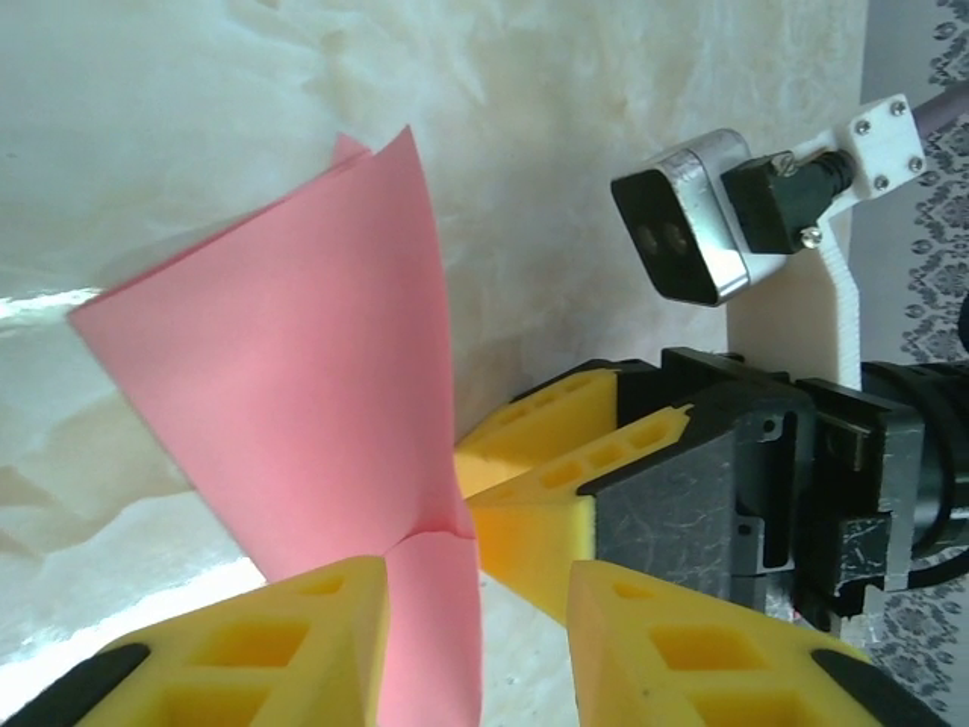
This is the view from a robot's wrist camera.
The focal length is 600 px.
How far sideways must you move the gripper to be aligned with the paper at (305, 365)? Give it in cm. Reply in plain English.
Centering the tool tip on the paper at (305, 365) calls for a sideways translation of 4.4 cm left.

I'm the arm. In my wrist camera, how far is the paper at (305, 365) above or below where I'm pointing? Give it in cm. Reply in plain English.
In the gripper frame, the vertical correction needed to align with the paper at (305, 365) is 0.6 cm up.

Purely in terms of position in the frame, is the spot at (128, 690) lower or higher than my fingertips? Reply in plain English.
In the frame, the spot at (128, 690) appears lower than the fingertips.

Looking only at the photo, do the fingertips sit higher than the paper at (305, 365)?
No.

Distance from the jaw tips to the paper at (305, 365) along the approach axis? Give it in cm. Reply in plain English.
Along the gripper's pointing direction, the paper at (305, 365) lies ahead of the fingertips by 6.7 cm.

